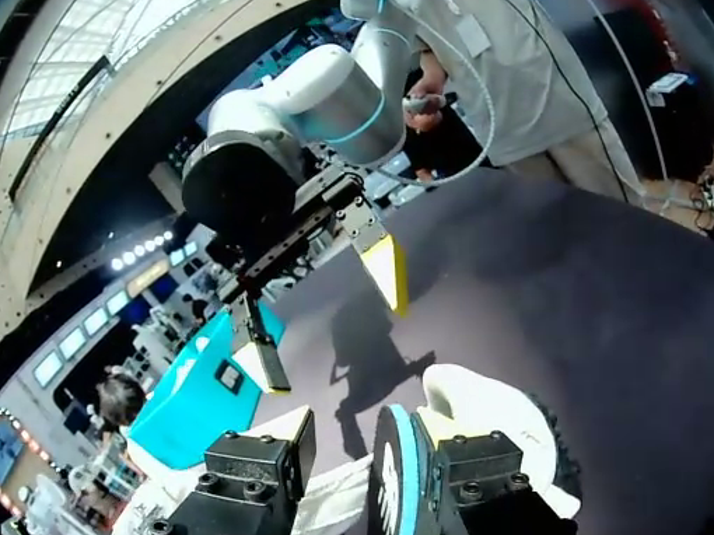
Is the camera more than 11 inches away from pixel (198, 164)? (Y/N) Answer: N
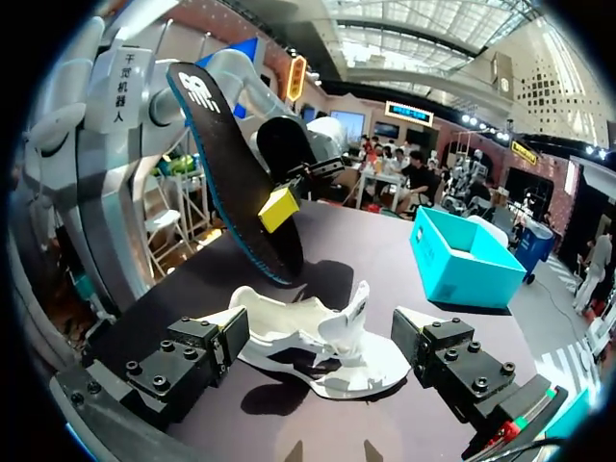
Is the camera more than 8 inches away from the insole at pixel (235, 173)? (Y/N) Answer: N
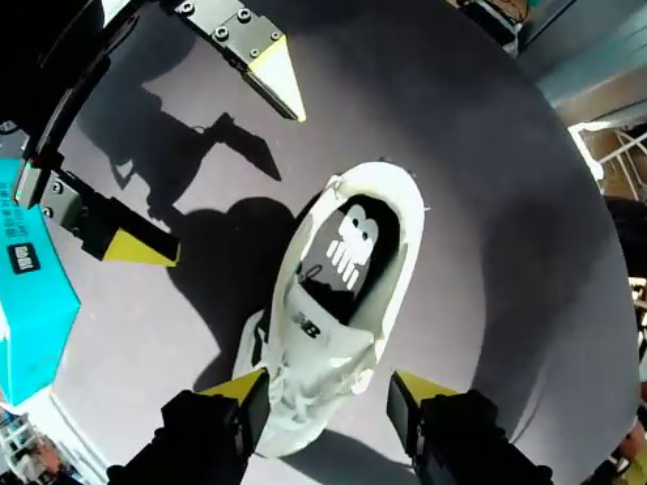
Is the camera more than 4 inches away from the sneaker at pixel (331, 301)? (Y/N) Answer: Y
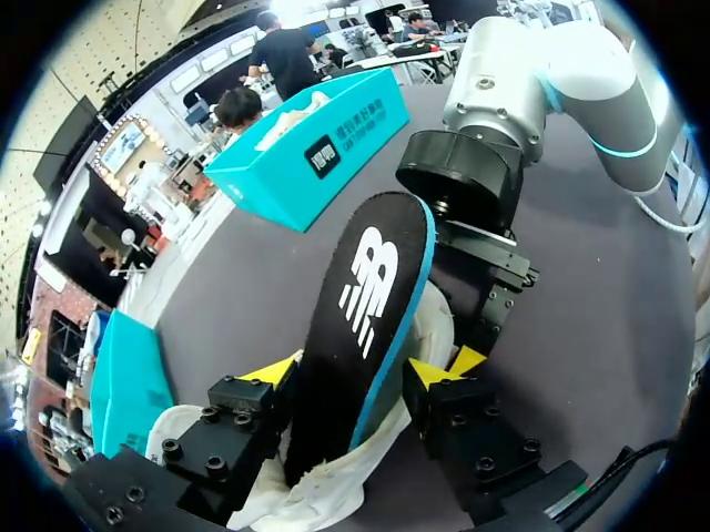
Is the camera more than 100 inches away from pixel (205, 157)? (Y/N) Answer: Y
